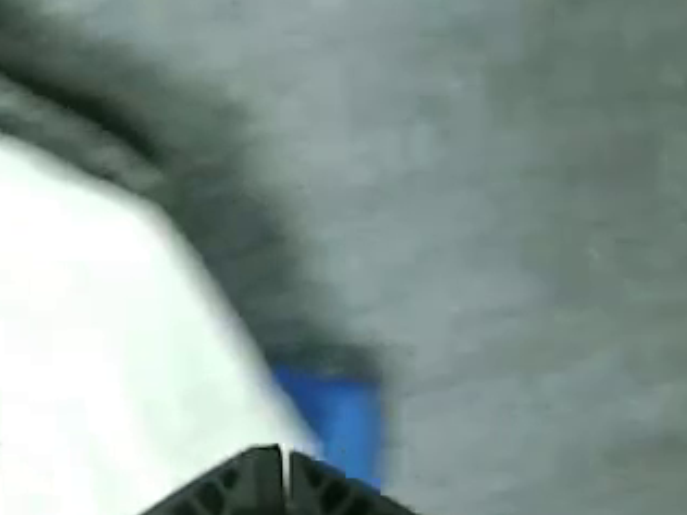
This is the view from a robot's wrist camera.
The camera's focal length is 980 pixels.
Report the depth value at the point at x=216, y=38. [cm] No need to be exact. Depth: 29 cm.
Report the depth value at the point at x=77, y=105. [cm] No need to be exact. Depth: 26 cm.
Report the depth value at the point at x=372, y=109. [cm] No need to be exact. Depth: 28 cm.
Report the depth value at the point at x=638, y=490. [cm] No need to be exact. Depth: 27 cm.
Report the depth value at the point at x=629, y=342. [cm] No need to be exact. Depth: 27 cm.
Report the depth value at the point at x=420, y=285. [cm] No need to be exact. Depth: 28 cm.
